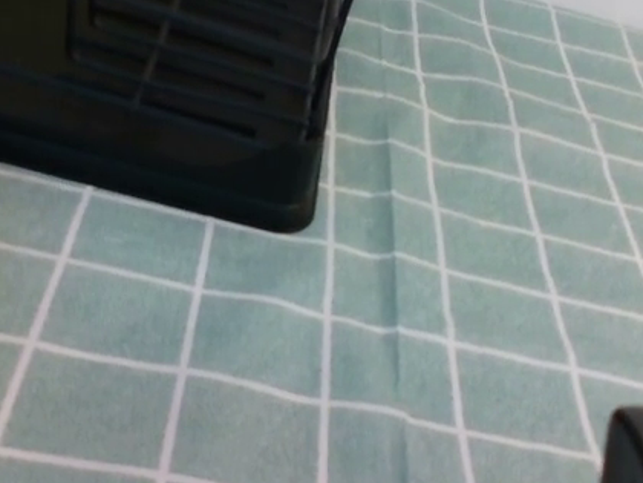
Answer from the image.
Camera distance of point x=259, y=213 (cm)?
Looks like 36.6 centimetres.
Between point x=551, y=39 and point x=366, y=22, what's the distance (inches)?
About 5.1 inches.
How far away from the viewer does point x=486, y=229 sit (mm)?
The camera is 414 millimetres from point x=486, y=229.
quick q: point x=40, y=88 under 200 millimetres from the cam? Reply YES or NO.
NO
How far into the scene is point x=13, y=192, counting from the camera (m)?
It's 0.345 metres away.
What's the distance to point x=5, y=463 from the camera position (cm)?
It's 26.2 centimetres away.
